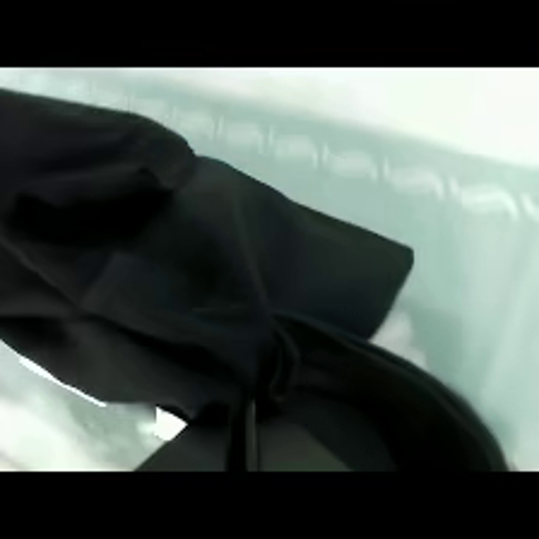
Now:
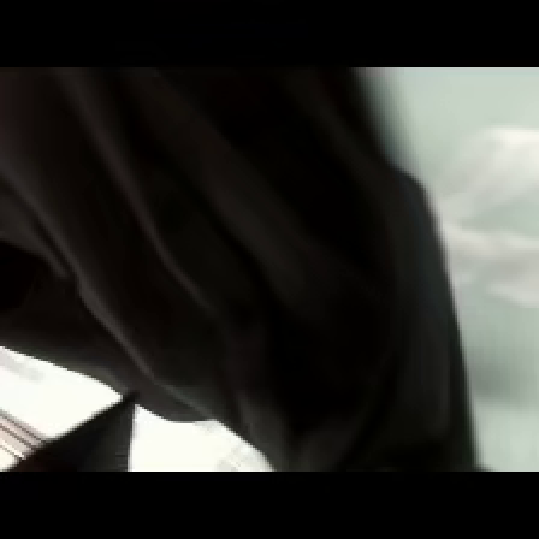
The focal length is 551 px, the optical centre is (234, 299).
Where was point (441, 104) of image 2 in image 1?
[510, 387]
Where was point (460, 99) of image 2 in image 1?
[519, 389]
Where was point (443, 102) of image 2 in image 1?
[511, 387]
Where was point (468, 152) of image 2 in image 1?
[516, 411]
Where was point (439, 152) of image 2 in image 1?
[502, 406]
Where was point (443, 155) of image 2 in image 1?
[504, 408]
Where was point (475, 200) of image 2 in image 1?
[513, 432]
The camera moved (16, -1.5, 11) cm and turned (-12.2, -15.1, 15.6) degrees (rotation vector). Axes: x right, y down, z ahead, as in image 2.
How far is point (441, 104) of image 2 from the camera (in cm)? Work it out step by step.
Same point in image 1: (510, 387)
Lens distortion: small
Corrected for the turn = (510, 387) rotated by (12.2, 15.1, -15.6) degrees = (725, 160)
Disparity in x = 725 - 441 = 284 px
Pixels from centre = 725 - 234 = 491 px
Depth = (focal length · move right - pixels from centre · move ahead) / disparity = (551 · 16 - 491 · 11) / 284 = (8816 - 5401) / 284 = 3415 / 284 = 12.0 cm
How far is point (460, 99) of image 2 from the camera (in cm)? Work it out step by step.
Same point in image 1: (519, 389)
Lens distortion: small
Corrected for the turn = (519, 389) rotated by (12.2, 15.1, -15.6) degrees = (739, 159)
Disparity in x = 739 - 460 = 279 px
Pixels from centre = 739 - 234 = 505 px
Depth = (focal length · move right - pixels from centre · move ahead) / disparity = (551 · 16 - 505 · 11) / 279 = (8816 - 5555) / 279 = 3261 / 279 = 11.7 cm
